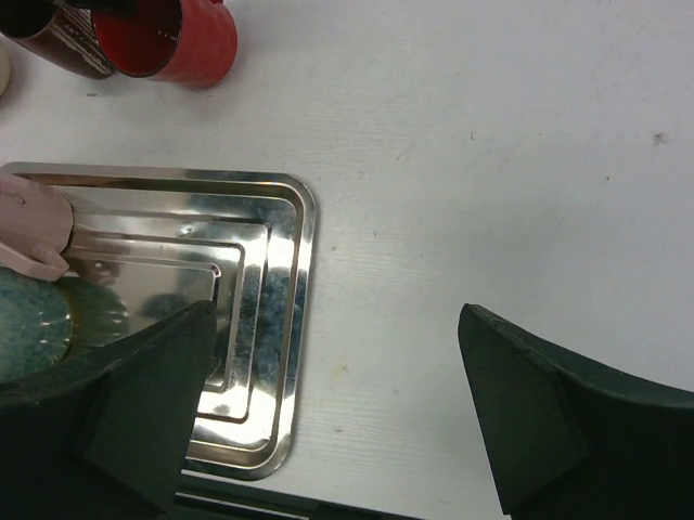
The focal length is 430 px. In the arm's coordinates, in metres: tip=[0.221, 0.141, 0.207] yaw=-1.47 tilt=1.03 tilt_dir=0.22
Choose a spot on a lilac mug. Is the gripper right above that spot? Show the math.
Lilac mug: at (37, 219)
Going straight down, the gripper lands at: (386, 319)
Gap right in the picture ≈ -0.303 m
Gap up in the picture ≈ 0.085 m
Picture right, in the arm's axes = (cos(yaw), sin(yaw)) = (cos(-1.47), sin(-1.47)) = (0.101, -0.995)
Picture up, in the arm's axes = (-sin(yaw), cos(yaw)) = (0.995, 0.101)
Move = gap right · picture right + gap up · picture up = -0.303 · (0.101, -0.995) + 0.085 · (0.995, 0.101) = (0.054, 0.310) m
Goal = tip + move = (0.221, 0.141) + (0.054, 0.310) = (0.275, 0.451) m
Distance to move = √(0.054² + 0.310²) = 0.315 m
Lined up (within 0.02 m)? 0.315 ≥ 0.02, so no
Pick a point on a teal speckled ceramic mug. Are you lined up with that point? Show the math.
Teal speckled ceramic mug: at (35, 309)
Going straight down, the gripper lands at: (386, 319)
Gap right in the picture ≈ -0.285 m
Gap up in the picture ≈ 0.006 m
Picture right, in the arm's axes = (cos(yaw), sin(yaw)) = (cos(-1.47), sin(-1.47)) = (0.101, -0.995)
Picture up, in the arm's axes = (-sin(yaw), cos(yaw)) = (0.995, 0.101)
Move = gap right · picture right + gap up · picture up = -0.285 · (0.101, -0.995) + 0.006 · (0.995, 0.101) = (-0.023, 0.284) m
Goal = tip + move = (0.221, 0.141) + (-0.023, 0.284) = (0.198, 0.425) m
Distance to move = √((-0.023)² + 0.284²) = 0.285 m
Lined up (within 0.02 m)? 0.285 ≥ 0.02, so no
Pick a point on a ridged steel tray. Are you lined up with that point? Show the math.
Ridged steel tray: at (171, 238)
Going straight down, the gripper lands at: (386, 319)
Gap right in the picture ≈ -0.196 m
Gap up in the picture ≈ 0.072 m
Picture right, in the arm's axes = (cos(yaw), sin(yaw)) = (cos(-1.47), sin(-1.47)) = (0.101, -0.995)
Picture up, in the arm's axes = (-sin(yaw), cos(yaw)) = (0.995, 0.101)
Move = gap right · picture right + gap up · picture up = -0.196 · (0.101, -0.995) + 0.072 · (0.995, 0.101) = (0.052, 0.202) m
Goal = tip + move = (0.221, 0.141) + (0.052, 0.202) = (0.273, 0.343) m
Distance to move = √(0.052² + 0.202²) = 0.209 m
Lined up (within 0.02 m)? 0.209 ≥ 0.02, so no
